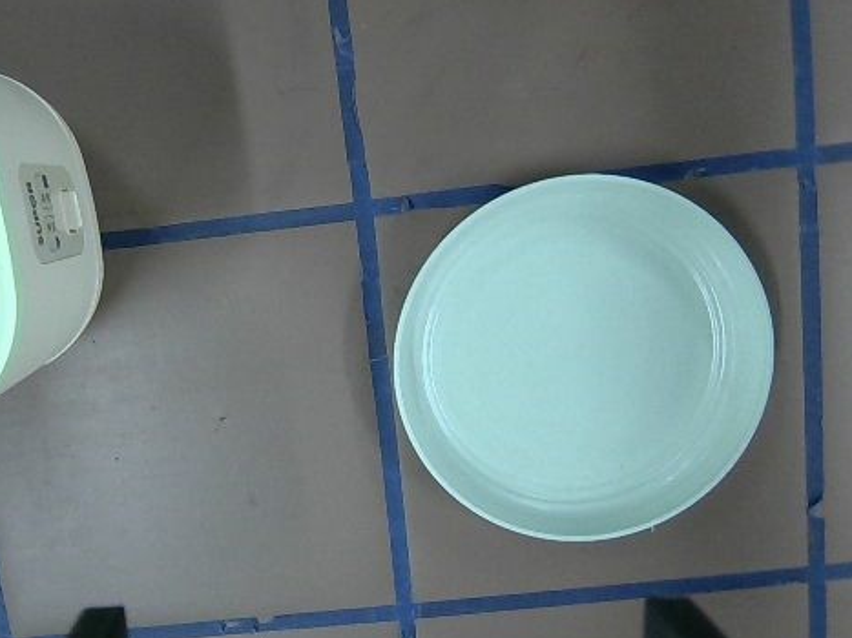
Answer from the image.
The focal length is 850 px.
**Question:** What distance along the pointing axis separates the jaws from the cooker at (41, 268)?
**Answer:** about 20.3 centimetres

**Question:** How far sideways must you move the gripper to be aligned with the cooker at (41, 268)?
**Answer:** 12.8 centimetres left

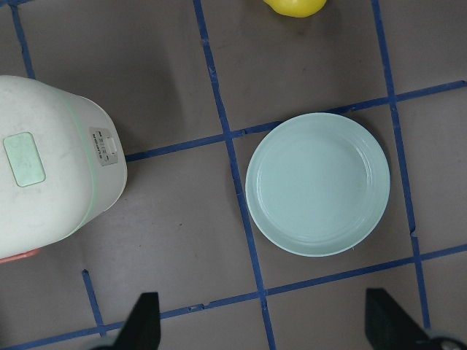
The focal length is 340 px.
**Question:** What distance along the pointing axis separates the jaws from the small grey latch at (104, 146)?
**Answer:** about 23.5 centimetres

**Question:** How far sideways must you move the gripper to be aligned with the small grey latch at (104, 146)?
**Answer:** 16.1 centimetres left

